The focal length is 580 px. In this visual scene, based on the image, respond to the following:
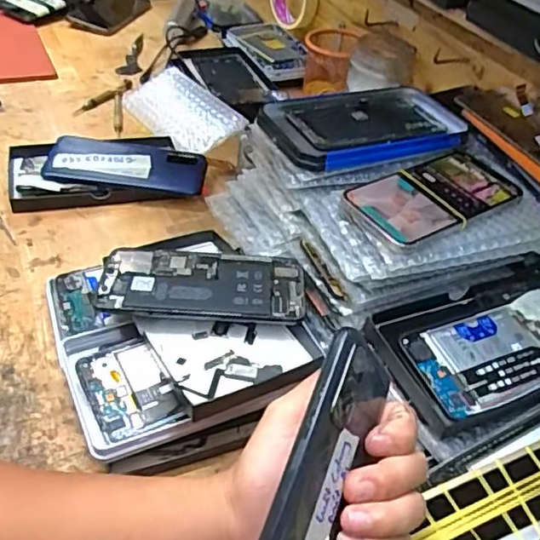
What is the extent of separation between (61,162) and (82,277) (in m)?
0.179

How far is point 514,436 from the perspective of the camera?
393 mm

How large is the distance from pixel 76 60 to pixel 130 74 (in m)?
0.083

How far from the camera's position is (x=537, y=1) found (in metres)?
0.439

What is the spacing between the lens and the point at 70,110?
0.724 m

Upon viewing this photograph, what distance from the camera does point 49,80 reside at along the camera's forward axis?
30.31 inches

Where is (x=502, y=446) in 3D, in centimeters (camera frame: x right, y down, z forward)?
(15.5, 11.7, 38.3)

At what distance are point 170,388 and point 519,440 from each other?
0.237 metres

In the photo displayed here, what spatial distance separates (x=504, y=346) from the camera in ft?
1.394

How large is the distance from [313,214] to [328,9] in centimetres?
49.1

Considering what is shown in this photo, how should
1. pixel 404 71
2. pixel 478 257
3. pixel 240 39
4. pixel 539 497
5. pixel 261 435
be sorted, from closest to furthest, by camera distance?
1. pixel 261 435
2. pixel 539 497
3. pixel 478 257
4. pixel 404 71
5. pixel 240 39

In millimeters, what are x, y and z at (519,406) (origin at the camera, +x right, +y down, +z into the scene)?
(175, 96, 404)

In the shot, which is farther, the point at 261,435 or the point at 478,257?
the point at 478,257

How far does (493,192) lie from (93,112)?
497 mm

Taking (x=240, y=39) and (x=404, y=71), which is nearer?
(x=404, y=71)

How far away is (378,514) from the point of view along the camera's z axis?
28.8cm

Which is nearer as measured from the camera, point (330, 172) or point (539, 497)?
point (539, 497)

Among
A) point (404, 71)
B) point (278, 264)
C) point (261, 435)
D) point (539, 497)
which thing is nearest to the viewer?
point (261, 435)

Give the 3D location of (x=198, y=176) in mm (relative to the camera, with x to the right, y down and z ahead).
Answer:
(-77, -101, 625)

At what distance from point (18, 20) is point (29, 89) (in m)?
0.225

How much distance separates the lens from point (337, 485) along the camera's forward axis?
0.938 feet

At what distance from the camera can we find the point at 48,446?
0.395 metres

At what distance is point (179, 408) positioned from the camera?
388mm
